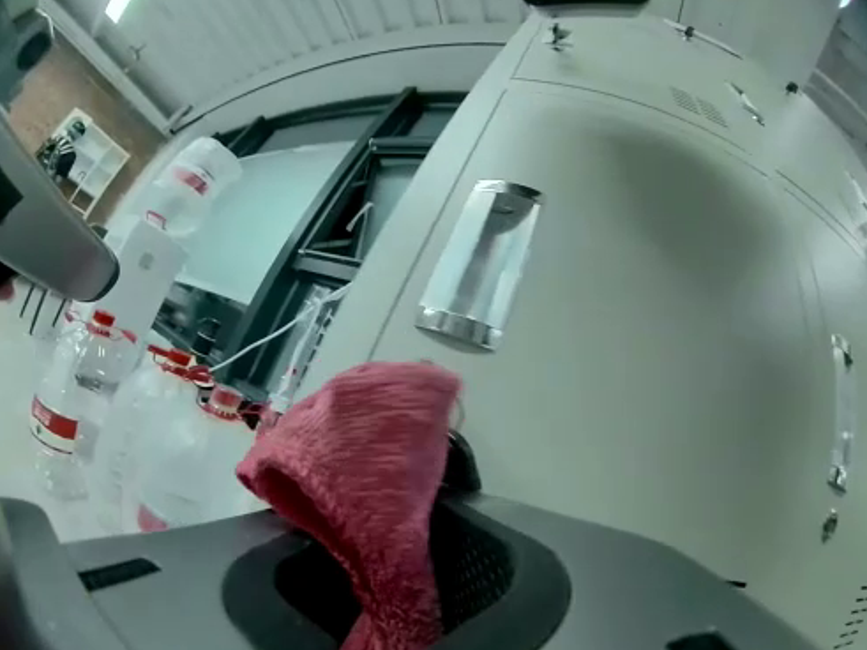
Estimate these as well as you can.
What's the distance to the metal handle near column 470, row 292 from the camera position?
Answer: ~13.0 cm.
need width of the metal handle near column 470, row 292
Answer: ~4.2 cm.
